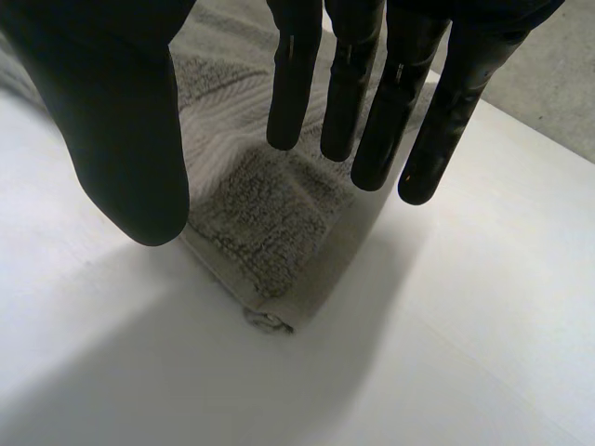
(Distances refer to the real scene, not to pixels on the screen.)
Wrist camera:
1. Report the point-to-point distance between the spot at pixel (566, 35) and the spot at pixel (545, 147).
15.8 cm.
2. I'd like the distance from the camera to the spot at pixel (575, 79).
51.4 cm.
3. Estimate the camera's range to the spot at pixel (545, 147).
49.9 cm.
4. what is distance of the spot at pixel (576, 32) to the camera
49.4 cm.
